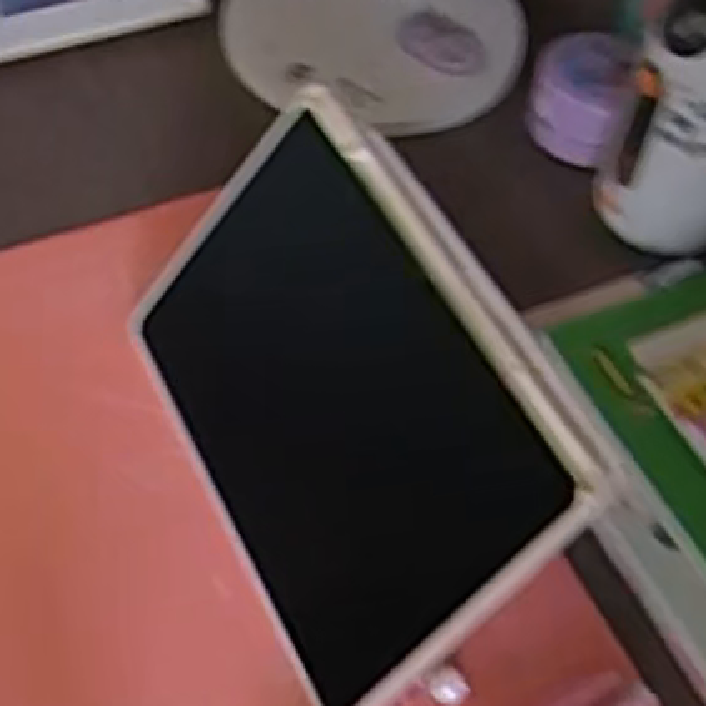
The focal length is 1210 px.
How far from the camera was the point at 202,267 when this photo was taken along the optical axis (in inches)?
26.48

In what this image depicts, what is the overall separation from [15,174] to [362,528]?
21.25 inches

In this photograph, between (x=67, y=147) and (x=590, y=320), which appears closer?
(x=590, y=320)

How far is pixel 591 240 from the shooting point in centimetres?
76.3

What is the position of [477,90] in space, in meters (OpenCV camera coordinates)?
(0.084, -0.177, 0.810)

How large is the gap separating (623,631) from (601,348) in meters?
0.161

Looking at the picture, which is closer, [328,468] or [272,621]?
[272,621]

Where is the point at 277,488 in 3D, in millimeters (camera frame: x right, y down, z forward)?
(-45, 80, 720)

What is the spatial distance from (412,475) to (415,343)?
0.078 meters

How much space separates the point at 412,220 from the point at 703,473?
200 mm

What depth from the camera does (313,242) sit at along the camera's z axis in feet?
2.147

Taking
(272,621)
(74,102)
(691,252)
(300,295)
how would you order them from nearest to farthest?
(272,621) → (300,295) → (691,252) → (74,102)

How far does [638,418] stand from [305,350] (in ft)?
0.616

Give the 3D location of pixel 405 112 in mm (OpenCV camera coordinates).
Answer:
(35, -159, 792)

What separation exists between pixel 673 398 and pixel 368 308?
0.554 ft

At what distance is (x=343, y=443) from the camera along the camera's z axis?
0.707 metres

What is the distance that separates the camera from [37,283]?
2.359ft

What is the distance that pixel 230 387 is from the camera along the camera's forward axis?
71.1 centimetres

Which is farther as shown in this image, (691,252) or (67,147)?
(67,147)

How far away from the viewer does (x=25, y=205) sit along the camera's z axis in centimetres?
109.9

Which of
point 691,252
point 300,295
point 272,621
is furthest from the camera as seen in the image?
point 691,252

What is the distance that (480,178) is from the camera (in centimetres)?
79.3

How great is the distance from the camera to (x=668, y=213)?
28.48 inches
